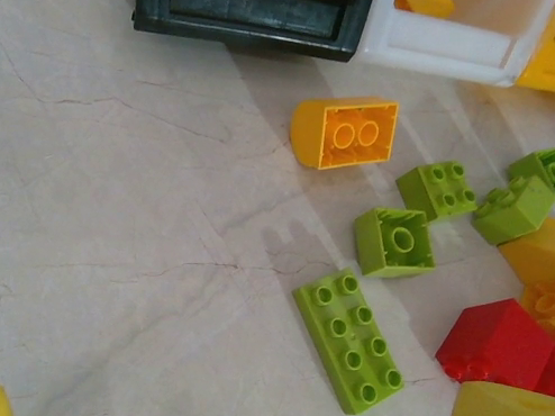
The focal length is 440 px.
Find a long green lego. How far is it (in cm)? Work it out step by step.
Pixel: (352, 342)
Endpoints: (321, 279), (376, 403)
Apparent size = √((376 - 321)² + (403 - 279)²) = 136 px
Actual size ≈ 6.1 cm
Depth = focal length × actual size / apparent size = 440 × 6.1 / 136 = 19.7 cm
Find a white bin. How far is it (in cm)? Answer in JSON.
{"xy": [447, 43], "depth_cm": 25.5}
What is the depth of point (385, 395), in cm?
20.4
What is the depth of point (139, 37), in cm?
23.5
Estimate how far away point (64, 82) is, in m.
0.213
